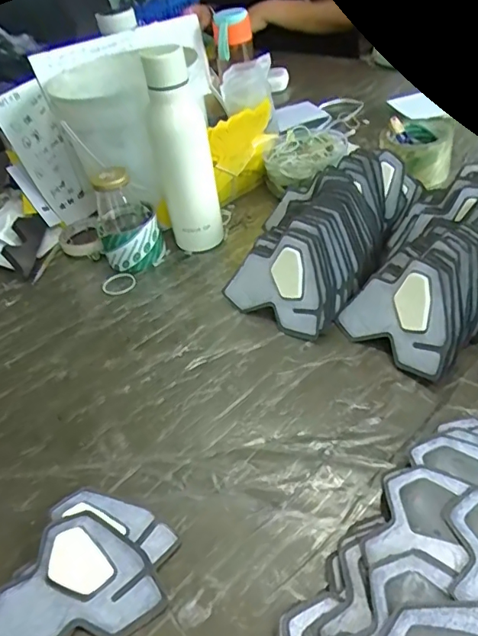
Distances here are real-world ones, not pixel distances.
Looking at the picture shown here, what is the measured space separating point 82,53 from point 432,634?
2.827ft

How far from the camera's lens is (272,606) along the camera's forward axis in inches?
13.53

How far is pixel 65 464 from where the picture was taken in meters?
0.454

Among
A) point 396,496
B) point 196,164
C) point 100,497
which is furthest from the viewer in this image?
point 196,164

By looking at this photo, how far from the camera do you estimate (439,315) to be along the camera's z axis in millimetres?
455

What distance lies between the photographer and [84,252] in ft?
2.384

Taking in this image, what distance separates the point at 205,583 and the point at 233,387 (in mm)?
182

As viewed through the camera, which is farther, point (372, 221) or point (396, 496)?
point (372, 221)

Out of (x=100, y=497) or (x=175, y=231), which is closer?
(x=100, y=497)

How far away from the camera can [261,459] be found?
42.8 centimetres

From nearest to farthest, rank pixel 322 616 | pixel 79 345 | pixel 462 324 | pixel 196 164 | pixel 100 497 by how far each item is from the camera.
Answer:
pixel 322 616
pixel 100 497
pixel 462 324
pixel 79 345
pixel 196 164

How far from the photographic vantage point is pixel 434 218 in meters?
0.555

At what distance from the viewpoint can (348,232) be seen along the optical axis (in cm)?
54.8

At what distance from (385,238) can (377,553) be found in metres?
0.381

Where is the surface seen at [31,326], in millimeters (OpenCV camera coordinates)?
(-250, 10, 615)

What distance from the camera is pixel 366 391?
1.550ft

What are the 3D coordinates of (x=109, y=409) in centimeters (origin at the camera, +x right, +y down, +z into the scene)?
(-12.7, 9.1, 50.1)

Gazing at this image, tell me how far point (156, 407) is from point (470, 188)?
39.1 cm

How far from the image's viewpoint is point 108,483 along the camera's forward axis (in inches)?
16.97

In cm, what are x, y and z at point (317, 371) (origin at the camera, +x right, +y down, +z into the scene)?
(7.7, 5.2, 50.0)

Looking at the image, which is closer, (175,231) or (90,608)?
(90,608)

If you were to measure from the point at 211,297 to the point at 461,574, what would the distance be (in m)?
0.388

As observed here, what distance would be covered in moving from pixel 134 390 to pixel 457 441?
0.300 meters
